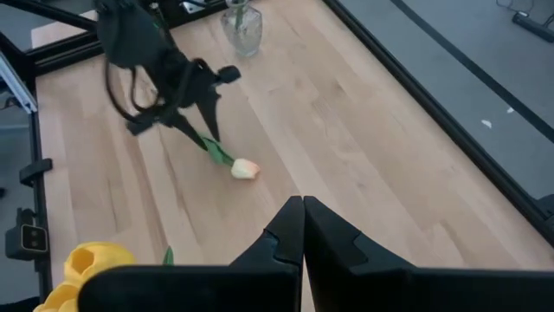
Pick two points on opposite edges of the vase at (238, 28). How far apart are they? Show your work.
Physical size ≈ 8.1 cm
Endpoints: (223, 28), (261, 28)
Size in pixels = 261 - 223 = 38 px
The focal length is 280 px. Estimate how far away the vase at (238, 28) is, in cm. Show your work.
Distance = focal length * physical size / size in pixels = 280 * 8.1 / 38 = 59.7 cm
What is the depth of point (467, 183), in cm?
47.6
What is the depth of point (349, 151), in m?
0.518
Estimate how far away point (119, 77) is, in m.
0.642
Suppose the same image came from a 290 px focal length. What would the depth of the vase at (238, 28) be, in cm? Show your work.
Distance = focal length * physical size / size in pixels = 290 * 8.1 / 38 = 61.8 cm
